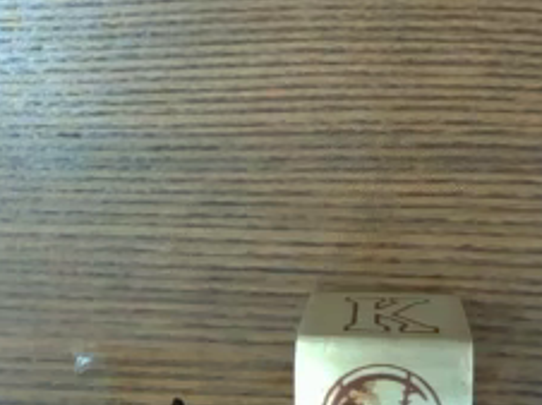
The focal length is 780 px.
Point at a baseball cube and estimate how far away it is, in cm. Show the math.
Location: (384, 341)
Edge pixels: (295, 361), (470, 369)
Span in pixels = sqrt((470 - 295)**2 + (369 - 361)**2) = 175 px
Real span ~ 3.0 cm
Distance from the camera = focal length * real span / span in pixels = 780 * 3.0 / 175 = 13.4 cm
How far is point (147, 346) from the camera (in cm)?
17.0
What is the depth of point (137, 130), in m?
0.163
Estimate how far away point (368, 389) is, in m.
0.135
